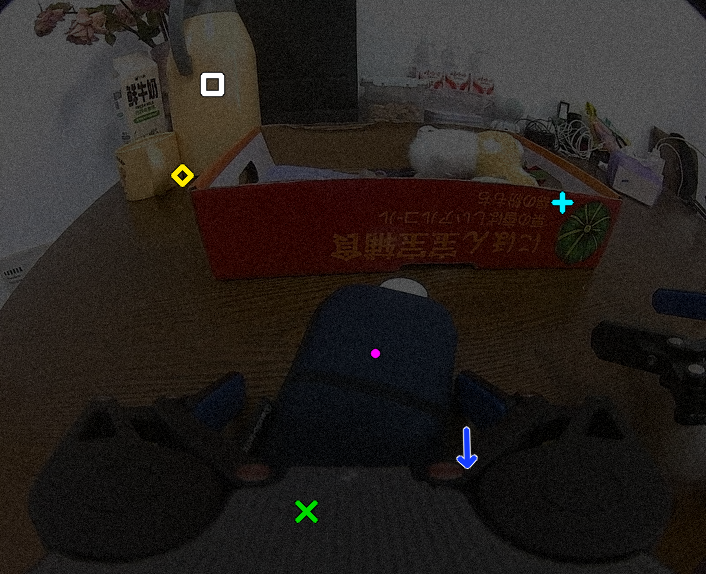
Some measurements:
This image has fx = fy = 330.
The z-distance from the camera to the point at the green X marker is 2 inches.
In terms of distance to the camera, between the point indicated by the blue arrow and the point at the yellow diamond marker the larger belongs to the point at the yellow diamond marker.
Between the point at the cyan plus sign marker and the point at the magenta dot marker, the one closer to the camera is the point at the magenta dot marker.
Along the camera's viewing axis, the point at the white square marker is 14 inches out.
